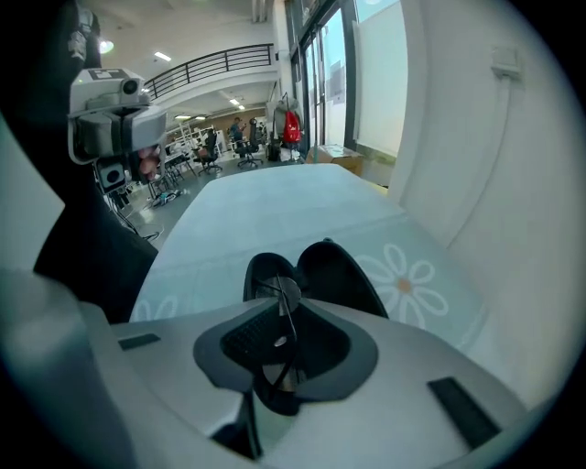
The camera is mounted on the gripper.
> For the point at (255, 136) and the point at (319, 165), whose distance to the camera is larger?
The point at (255, 136)
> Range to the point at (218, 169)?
118.7 inches
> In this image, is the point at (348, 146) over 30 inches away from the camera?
Yes
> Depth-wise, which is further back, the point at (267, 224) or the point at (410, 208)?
The point at (410, 208)
